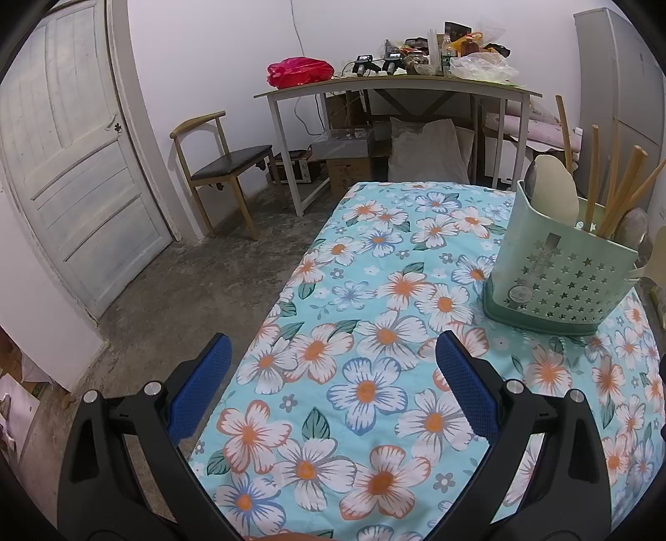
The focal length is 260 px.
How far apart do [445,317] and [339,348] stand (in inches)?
4.37

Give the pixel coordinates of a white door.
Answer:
[71, 158]

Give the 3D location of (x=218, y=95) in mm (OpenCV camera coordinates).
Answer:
(-735, -1071, 1234)

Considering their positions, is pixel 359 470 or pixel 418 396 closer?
pixel 359 470

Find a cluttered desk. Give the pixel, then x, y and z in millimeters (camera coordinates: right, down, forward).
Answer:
(396,83), at (228, -676, 762)

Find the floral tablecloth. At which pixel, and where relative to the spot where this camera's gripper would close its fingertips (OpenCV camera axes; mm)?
[366,391], offset (28, 75, 71)

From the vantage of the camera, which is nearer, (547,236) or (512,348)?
(547,236)

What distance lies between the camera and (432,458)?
148 mm

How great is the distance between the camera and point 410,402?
0.621 ft

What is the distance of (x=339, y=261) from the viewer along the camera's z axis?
345 mm

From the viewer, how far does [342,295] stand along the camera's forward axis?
0.298 metres

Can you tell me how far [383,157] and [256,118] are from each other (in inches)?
39.48

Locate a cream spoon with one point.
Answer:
(556,196)

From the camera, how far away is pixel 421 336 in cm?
22.7

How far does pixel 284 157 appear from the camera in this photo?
1218mm

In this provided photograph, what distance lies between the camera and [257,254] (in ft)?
4.025

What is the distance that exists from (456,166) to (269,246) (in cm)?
116.4

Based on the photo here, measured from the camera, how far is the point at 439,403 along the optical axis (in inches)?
7.18

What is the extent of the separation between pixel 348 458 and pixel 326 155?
51.50 inches

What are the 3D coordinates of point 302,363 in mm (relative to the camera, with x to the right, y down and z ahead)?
(-31, 95, 232)

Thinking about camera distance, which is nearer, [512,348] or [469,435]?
[469,435]

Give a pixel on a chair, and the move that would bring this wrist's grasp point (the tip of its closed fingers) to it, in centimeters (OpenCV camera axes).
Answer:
(225,162), offset (-58.4, -57.9, 107.0)
